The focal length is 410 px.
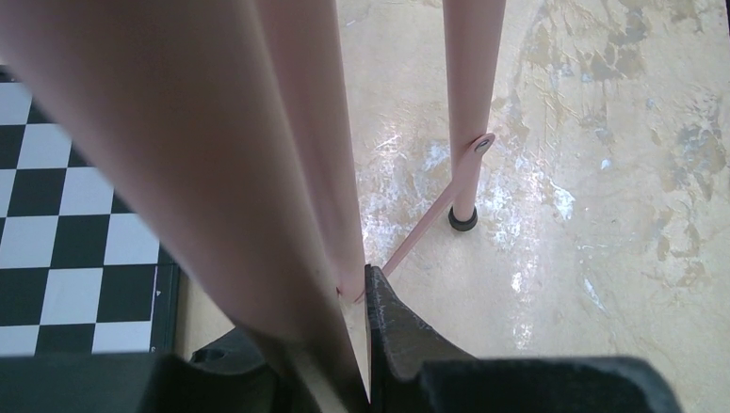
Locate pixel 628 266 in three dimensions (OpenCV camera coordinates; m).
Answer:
(0.191, 0.044, 0.289)

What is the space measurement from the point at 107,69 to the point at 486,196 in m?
0.294

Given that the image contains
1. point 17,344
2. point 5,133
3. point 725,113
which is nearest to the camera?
point 17,344

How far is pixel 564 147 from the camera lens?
31.4 centimetres

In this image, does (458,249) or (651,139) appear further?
(651,139)

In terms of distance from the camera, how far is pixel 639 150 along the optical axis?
1.028 ft

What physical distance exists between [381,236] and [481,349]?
10.4 cm

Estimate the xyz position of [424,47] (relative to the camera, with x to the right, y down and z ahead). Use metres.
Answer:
(0.050, -0.133, 0.338)

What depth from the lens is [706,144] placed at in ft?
1.032

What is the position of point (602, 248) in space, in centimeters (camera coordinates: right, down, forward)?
(17.4, 3.1, 29.3)

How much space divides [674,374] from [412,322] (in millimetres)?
282

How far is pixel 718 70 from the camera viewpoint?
1.090ft

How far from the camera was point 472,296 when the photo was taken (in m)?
0.284

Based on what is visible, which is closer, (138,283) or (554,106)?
(138,283)

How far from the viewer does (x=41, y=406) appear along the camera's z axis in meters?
0.031

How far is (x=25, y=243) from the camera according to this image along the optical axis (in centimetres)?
27.3

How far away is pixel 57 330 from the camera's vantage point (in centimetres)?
25.8

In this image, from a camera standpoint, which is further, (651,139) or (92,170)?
(651,139)

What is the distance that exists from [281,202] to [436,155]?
0.902 ft

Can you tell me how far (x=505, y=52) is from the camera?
33.7 cm

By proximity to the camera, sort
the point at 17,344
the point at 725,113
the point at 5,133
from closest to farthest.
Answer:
the point at 17,344
the point at 5,133
the point at 725,113

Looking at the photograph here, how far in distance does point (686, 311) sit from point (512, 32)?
252mm

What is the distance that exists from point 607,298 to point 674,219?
0.084 metres
